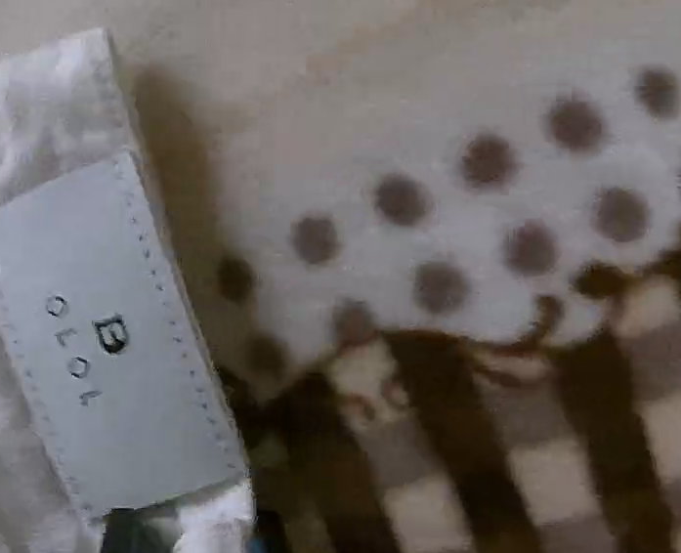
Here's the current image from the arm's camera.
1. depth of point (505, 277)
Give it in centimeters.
11.6 cm
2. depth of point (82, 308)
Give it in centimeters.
10.9 cm
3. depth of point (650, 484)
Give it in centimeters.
11.0 cm
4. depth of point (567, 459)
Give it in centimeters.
11.4 cm
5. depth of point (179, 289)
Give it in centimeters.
11.0 cm
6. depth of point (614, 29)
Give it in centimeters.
10.7 cm
